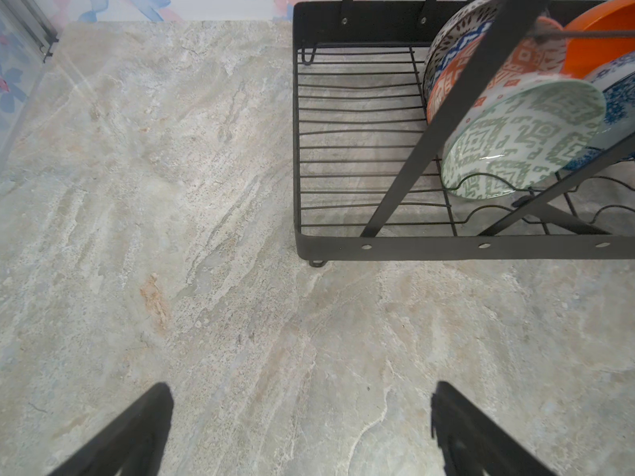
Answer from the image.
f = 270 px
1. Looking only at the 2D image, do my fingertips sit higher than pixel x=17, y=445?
Yes
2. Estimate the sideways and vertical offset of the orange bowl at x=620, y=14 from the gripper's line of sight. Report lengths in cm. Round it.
Right by 31 centimetres, up by 15 centimetres
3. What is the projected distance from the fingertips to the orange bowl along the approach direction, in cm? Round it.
26 centimetres
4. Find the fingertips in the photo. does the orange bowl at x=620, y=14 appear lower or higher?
Higher
